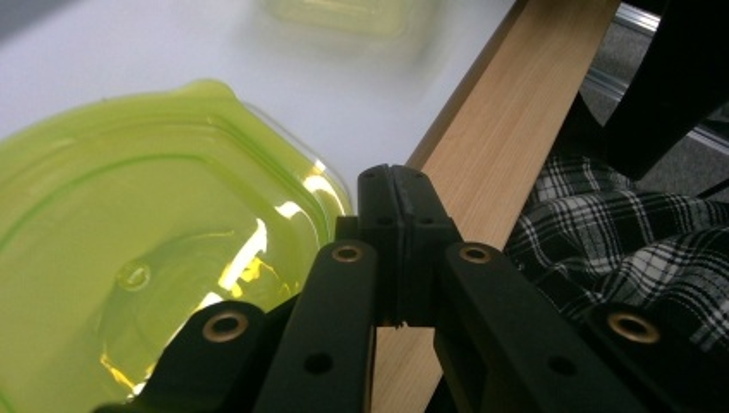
[INFO] closest between the surface at column 141, row 317 and the surface at column 214, row 110: the surface at column 141, row 317
[INFO] closest between the surface at column 322, row 224 and the surface at column 104, row 40: the surface at column 322, row 224
[INFO] the surface at column 275, row 129 distance to camera: 7.2 inches
[INFO] the surface at column 66, row 66 camera depth: 7.4 inches
[INFO] the surface at column 361, row 154 depth value: 7.2 inches
[INFO] distance the surface at column 361, row 154 to the surface at column 104, row 40: 6.0 inches
